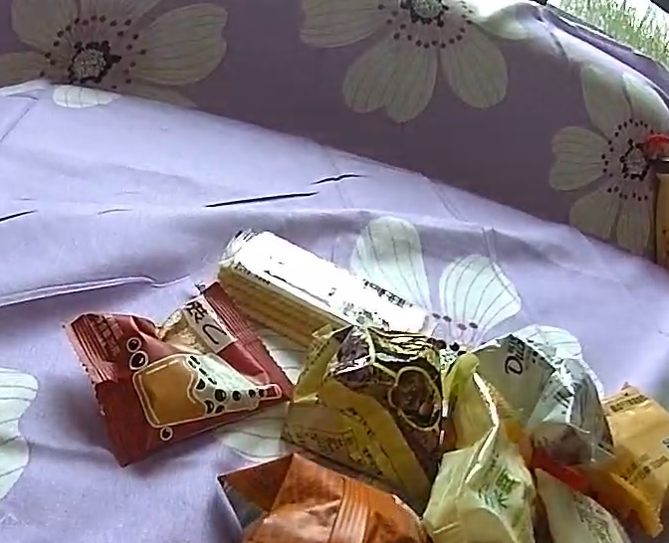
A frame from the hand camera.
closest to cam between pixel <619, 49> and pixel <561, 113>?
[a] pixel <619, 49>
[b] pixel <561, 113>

[b] pixel <561, 113>

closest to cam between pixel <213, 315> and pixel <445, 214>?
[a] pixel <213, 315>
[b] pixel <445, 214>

[a] pixel <213, 315>

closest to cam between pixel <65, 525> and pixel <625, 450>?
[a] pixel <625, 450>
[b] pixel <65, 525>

[b] pixel <65, 525>

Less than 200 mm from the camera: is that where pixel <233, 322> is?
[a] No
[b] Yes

[a] No

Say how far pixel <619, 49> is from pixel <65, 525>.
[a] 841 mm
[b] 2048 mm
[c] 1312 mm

[a] 841 mm

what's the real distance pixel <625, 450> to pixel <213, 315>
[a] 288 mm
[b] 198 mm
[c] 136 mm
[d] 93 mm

[b] 198 mm

